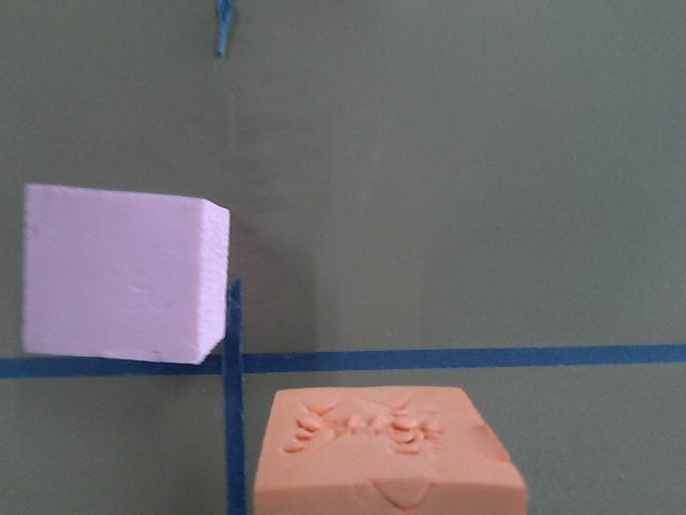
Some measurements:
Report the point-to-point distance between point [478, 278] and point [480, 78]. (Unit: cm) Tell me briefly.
Looks like 10.1 centimeters.
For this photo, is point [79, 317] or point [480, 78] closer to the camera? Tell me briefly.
It looks like point [79, 317] is nearer.
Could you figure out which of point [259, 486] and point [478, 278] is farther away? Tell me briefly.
Point [478, 278] is further away.
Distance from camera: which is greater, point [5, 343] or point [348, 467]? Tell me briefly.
Point [5, 343] is the farther one.
